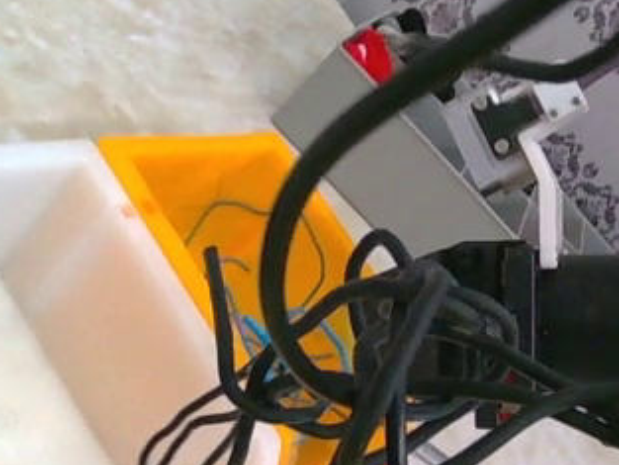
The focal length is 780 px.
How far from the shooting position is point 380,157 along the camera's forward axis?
0.555 m

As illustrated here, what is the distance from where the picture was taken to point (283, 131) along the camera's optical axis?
578 millimetres

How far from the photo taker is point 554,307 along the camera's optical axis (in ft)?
0.901

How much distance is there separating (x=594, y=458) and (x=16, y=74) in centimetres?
49.2

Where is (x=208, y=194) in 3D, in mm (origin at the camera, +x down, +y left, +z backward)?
(-19, 51, -410)

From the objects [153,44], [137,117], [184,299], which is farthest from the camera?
[153,44]

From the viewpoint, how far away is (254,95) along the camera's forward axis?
1.916ft

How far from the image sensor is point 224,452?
0.958ft

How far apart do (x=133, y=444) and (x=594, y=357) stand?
7.27 inches

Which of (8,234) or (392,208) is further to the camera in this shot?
(392,208)

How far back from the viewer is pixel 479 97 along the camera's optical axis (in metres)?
0.293

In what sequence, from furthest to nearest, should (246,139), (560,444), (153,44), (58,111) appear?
(560,444) > (153,44) > (58,111) > (246,139)

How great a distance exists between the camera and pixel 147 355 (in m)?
0.308

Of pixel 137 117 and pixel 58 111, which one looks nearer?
pixel 58 111

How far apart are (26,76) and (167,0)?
0.565 ft

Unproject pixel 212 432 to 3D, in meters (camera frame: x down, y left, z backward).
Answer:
(0.075, 0.036, -0.294)

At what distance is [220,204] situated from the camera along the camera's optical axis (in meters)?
0.424

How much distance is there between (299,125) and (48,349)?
0.282 m

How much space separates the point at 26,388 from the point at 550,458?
384 mm

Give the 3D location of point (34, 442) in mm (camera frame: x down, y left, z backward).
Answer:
(82, 107, -313)

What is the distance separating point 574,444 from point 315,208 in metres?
0.326

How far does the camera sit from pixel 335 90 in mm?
548
